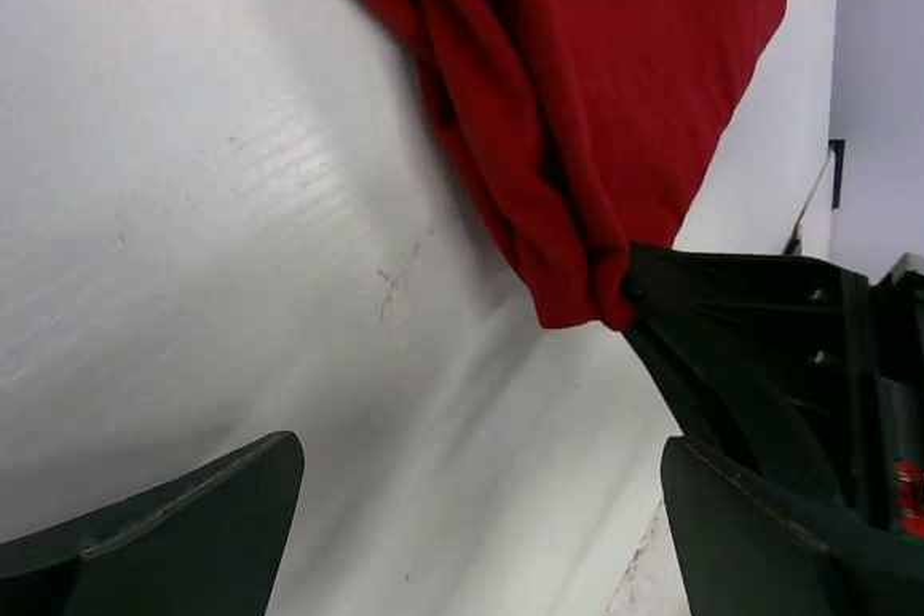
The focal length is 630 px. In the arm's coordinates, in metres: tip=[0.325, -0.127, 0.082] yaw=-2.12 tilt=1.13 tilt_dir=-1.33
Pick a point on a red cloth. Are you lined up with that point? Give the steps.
Red cloth: at (568, 107)
Where the gripper would land if it went straight down: (320, 414)
Error right in the picture ≈ 0.058 m
Error up in the picture ≈ 0.089 m
Picture right, in the arm's axes = (cos(yaw), sin(yaw)) = (cos(-2.12), sin(-2.12)) = (-0.522, -0.853)
Picture up, in the arm's axes = (-sin(yaw), cos(yaw)) = (0.853, -0.522)
Move = error right · picture right + error up · picture up = 0.058 · (-0.522, -0.853) + 0.089 · (0.853, -0.522) = (0.046, -0.096) m
Target = tip + move = (0.325, -0.127) + (0.046, -0.096) = (0.371, -0.223) m
Distance to move = √(0.046² + (-0.096)²) = 0.106 m
Lined up (within 0.02 m)? 0.106 ≥ 0.02, so no
